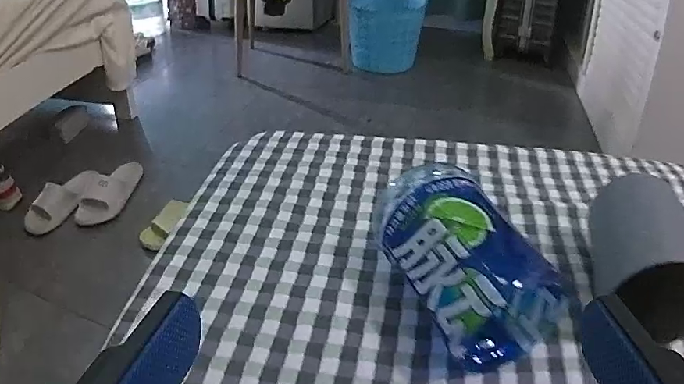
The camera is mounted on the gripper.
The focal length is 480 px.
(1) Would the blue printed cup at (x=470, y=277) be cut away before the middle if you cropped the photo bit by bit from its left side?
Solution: No
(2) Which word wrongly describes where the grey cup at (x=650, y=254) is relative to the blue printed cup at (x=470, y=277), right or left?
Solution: Left
